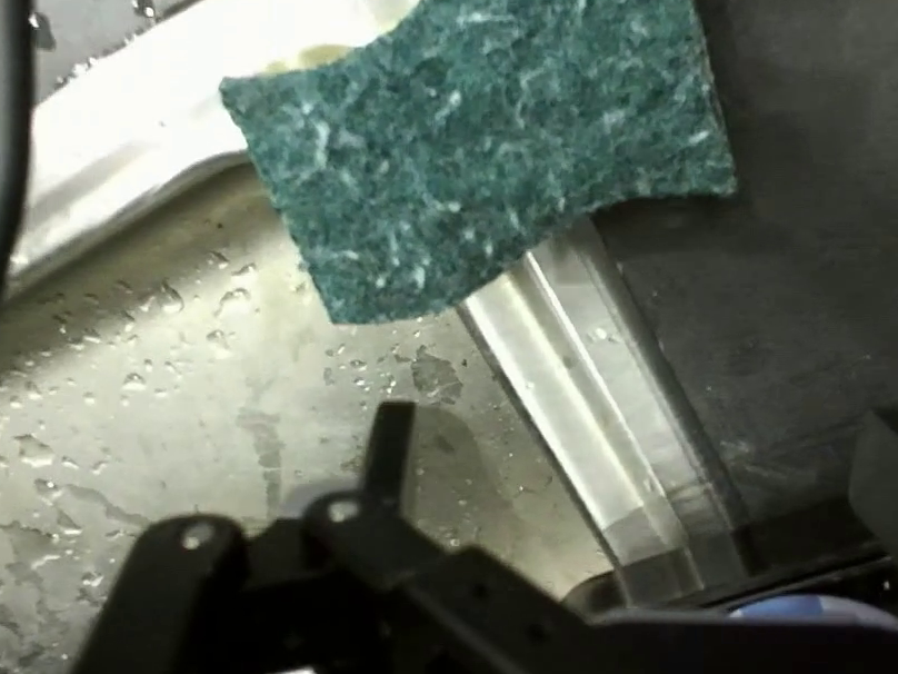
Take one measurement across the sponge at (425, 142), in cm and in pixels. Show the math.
Real span ≈ 10.7 cm
Edge pixels: (271, 204), (703, 31)
Span in the image = √((703 - 271)² + (204 - 31)²) = 465 px
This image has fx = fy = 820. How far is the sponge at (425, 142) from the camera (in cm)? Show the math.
Depth = focal length × real span / span in the image = 820 × 10.7 / 465 = 18.9 cm
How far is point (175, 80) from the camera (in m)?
0.22
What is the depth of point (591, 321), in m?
0.24
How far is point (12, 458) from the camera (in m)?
0.46
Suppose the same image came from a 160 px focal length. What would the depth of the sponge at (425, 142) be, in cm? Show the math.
Depth = focal length × real span / span in the image = 160 × 10.7 / 465 = 3.7 cm
